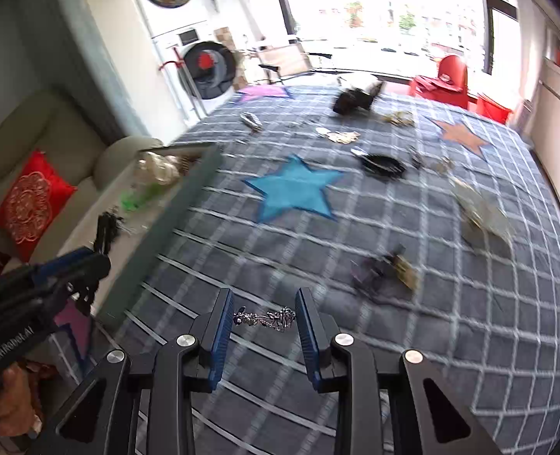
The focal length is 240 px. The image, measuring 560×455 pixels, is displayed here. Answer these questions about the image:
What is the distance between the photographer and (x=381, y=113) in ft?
1.273

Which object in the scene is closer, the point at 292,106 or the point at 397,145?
the point at 397,145

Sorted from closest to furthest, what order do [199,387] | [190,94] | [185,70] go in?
[199,387], [185,70], [190,94]

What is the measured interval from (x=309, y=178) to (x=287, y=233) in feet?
0.296

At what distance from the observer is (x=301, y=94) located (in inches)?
19.87

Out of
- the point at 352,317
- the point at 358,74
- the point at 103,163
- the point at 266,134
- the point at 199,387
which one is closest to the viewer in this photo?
the point at 199,387

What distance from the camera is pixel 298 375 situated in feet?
0.512

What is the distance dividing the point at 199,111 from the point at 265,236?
51.09 inches

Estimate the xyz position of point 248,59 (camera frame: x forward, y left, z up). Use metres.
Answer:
(1.696, 0.245, 1.473)

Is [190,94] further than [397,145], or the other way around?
[190,94]

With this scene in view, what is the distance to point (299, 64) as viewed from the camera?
1.476m

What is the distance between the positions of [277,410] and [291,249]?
148 millimetres

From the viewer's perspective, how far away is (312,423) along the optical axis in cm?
12.9

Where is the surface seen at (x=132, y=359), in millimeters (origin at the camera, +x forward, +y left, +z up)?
(63, 52, -46)

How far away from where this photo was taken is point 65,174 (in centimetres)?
73.2

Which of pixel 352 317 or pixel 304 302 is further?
pixel 352 317

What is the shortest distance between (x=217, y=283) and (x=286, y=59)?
1778mm

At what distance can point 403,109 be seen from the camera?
15.50 inches

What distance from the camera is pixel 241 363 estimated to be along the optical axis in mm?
169

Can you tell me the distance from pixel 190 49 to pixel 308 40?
1.048 m

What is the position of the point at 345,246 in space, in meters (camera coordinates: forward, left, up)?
(0.224, -0.064, -0.018)

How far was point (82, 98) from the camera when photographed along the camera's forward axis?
699mm

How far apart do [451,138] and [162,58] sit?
5.463 feet
